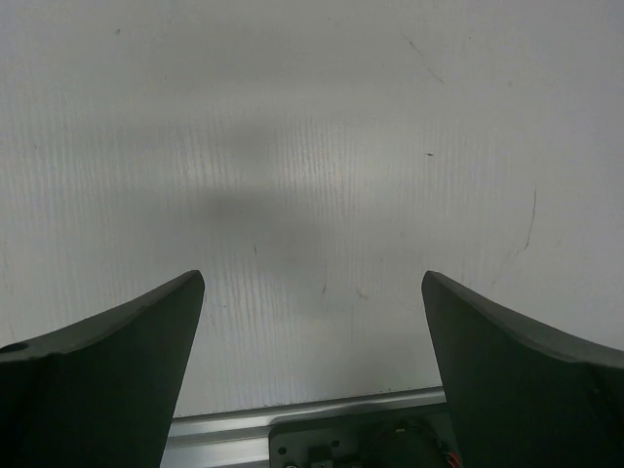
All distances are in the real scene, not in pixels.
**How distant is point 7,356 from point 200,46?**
8.6 inches

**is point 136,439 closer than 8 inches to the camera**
yes

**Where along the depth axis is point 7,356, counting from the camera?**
2.7 inches

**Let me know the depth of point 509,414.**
3.4 inches

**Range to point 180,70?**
9.2 inches

